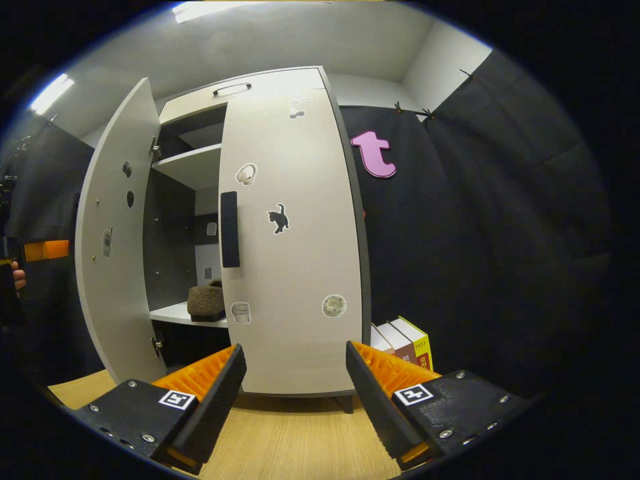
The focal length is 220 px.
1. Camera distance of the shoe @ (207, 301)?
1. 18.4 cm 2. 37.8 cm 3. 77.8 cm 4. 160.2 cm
2.
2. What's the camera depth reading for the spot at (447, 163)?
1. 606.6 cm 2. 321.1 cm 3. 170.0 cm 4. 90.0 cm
4.
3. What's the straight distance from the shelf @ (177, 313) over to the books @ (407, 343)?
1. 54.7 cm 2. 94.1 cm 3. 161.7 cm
1.
